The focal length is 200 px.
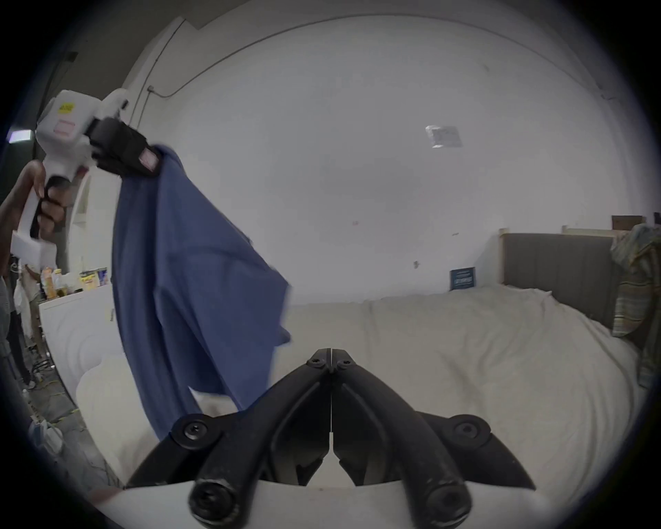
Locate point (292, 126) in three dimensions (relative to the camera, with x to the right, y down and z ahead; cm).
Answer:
(-26.1, -96.1, 112.7)

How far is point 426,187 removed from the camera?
1.024m

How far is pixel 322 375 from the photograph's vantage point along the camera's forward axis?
0.271 feet

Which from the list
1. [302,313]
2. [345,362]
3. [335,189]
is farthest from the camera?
[335,189]

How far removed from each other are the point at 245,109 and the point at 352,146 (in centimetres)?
99.6

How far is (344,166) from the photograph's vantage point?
43.47 inches

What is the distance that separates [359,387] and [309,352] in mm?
595

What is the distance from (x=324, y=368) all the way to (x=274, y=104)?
66.96 inches

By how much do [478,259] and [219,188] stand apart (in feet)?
6.276

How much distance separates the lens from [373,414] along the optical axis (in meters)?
0.055

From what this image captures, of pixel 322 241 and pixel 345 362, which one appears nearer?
pixel 345 362

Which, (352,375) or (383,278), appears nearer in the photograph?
(352,375)

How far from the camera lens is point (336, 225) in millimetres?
1161

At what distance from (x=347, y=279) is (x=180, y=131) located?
88.90 inches

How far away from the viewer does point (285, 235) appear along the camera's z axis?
1233mm

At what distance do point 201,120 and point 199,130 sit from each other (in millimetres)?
126

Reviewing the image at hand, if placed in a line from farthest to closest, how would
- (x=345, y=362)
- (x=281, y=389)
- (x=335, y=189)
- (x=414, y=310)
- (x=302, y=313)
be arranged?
(x=335, y=189)
(x=302, y=313)
(x=414, y=310)
(x=345, y=362)
(x=281, y=389)

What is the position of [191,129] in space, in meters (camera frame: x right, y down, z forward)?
(-1.369, -1.339, 1.301)

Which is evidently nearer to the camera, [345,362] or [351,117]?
[345,362]

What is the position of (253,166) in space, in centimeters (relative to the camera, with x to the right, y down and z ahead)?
(-54.6, -70.2, 122.0)

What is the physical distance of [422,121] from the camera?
0.954 meters

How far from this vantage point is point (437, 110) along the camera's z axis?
35.95 inches

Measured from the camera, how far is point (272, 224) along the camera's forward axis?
1.241 metres
